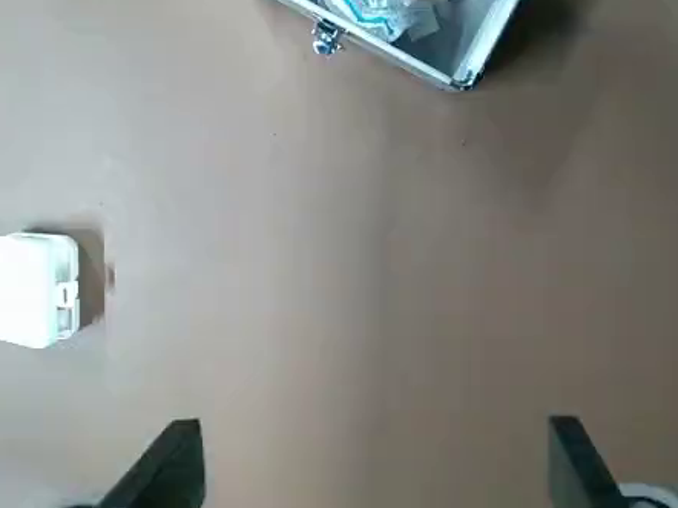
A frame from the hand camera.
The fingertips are 0.460 m off the tabletop.
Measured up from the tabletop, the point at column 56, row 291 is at 0.033 m.
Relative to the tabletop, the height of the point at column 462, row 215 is 0.000 m.
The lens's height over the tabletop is 0.604 m.
